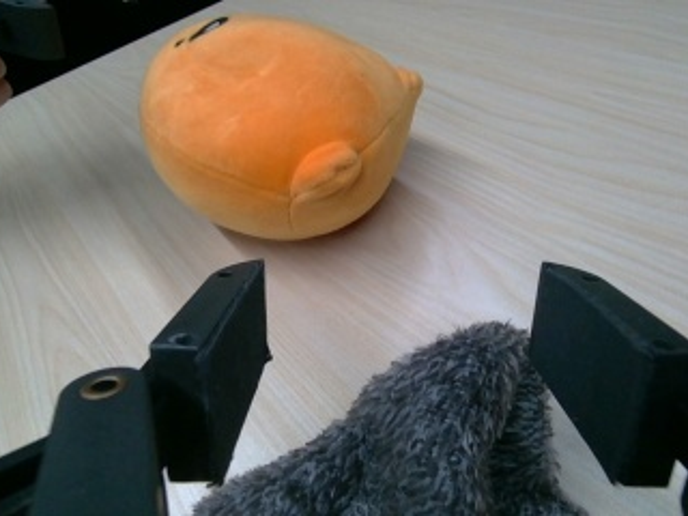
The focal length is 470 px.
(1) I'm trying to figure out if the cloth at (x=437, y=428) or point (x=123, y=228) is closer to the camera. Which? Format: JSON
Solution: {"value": "cloth at (x=437, y=428)"}
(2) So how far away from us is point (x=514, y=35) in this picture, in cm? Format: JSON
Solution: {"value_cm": 38.8}
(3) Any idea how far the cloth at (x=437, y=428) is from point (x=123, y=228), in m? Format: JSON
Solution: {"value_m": 0.270}
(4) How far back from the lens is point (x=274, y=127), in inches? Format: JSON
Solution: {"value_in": 8.0}
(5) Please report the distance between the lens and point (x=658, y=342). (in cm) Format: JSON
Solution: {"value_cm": 6.8}
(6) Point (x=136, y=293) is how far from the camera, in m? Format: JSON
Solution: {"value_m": 0.268}
